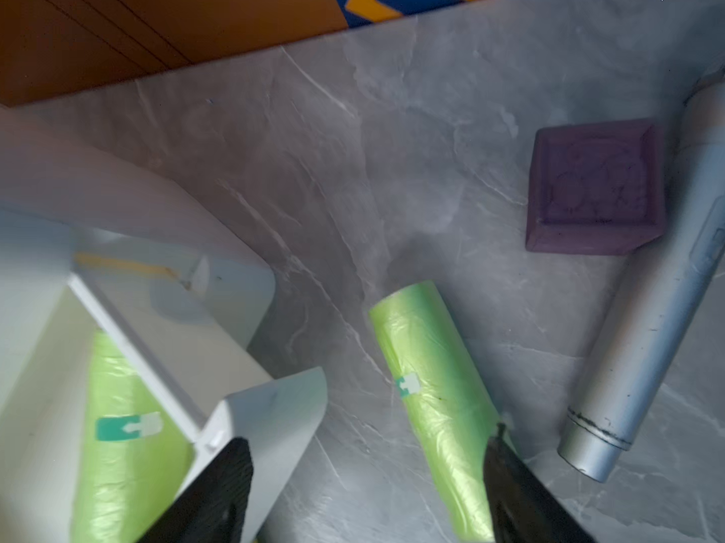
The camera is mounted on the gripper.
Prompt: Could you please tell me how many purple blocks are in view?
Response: Just one.

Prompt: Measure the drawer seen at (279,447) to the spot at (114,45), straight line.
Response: About 45.5 cm

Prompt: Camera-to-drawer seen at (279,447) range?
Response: About 15.8 cm

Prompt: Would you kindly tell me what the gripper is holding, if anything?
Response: The gripper's fingers are apart and it doesn't appear to be holding anything.

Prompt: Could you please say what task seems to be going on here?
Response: It looks like green tube-shaped items are being moved into or out of an open white drawer or box.

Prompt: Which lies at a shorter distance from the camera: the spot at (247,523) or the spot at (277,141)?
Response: The spot at (247,523)

